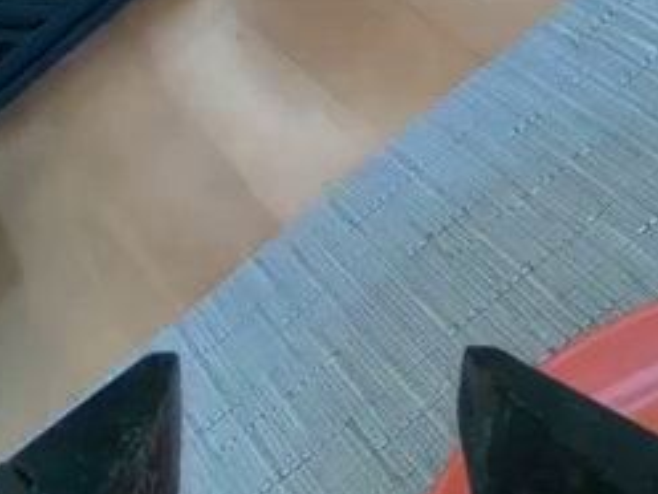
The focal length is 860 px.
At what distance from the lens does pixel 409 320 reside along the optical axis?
0.278 metres

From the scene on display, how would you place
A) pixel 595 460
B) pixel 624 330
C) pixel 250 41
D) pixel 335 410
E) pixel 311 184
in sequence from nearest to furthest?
pixel 595 460, pixel 624 330, pixel 335 410, pixel 311 184, pixel 250 41

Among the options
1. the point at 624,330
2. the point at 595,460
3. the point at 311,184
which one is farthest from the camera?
the point at 311,184

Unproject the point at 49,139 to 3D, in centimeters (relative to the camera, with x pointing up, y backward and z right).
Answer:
(5.1, -39.7, -13.3)

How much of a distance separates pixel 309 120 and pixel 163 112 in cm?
7.5

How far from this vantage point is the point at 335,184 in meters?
0.317

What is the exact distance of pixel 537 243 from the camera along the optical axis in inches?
10.83

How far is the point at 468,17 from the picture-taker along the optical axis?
33.4 centimetres

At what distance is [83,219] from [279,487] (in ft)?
0.514

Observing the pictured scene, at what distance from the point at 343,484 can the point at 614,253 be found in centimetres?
10.5

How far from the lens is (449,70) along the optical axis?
324mm

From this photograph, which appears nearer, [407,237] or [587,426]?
[587,426]

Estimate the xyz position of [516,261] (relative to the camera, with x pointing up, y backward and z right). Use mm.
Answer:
(-5, -274, 57)

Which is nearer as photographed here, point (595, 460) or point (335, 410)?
point (595, 460)

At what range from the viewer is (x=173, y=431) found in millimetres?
91

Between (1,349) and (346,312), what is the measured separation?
152mm

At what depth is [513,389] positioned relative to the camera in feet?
0.308

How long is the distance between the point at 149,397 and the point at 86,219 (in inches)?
11.33

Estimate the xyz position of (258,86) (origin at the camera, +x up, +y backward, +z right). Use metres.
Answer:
(0.067, -0.360, -0.030)

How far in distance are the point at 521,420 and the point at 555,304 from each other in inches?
7.07

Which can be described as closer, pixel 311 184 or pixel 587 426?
pixel 587 426

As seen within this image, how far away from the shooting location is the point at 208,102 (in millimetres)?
366

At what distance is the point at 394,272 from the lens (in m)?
0.289
